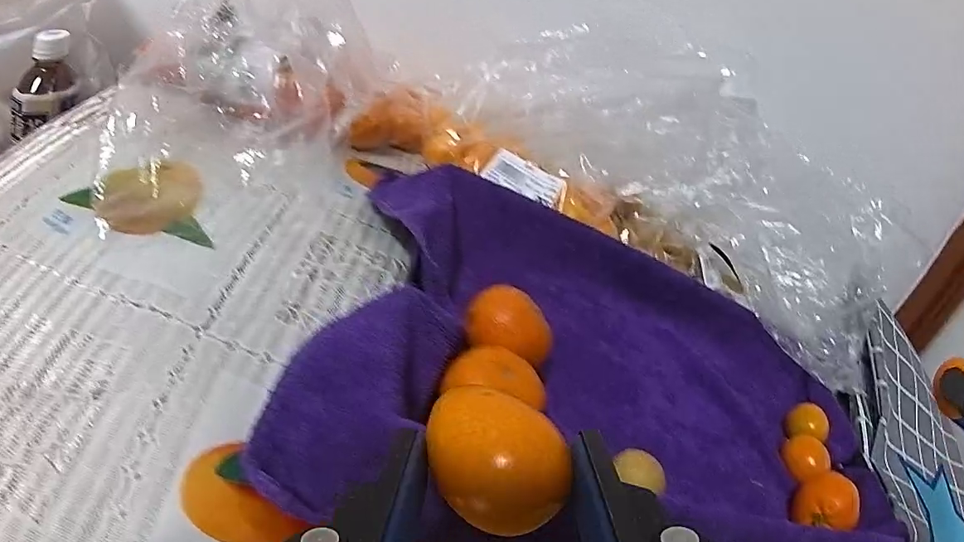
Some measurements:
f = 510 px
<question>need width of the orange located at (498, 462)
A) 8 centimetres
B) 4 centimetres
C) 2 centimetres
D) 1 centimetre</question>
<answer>B</answer>
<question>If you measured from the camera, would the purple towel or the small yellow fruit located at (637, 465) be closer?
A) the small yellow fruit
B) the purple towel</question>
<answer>A</answer>
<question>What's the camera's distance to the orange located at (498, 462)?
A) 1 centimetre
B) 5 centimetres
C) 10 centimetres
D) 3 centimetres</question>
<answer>C</answer>
